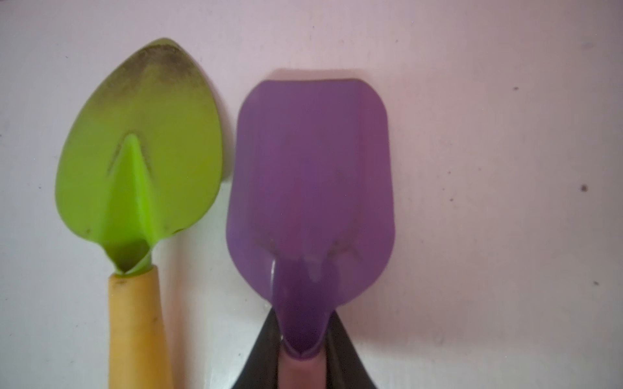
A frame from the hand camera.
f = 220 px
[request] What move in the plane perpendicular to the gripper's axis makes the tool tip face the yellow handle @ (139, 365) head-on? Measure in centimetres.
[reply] Left by 6.9 cm, down by 1.4 cm
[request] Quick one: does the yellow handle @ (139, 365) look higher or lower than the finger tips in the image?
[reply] Lower
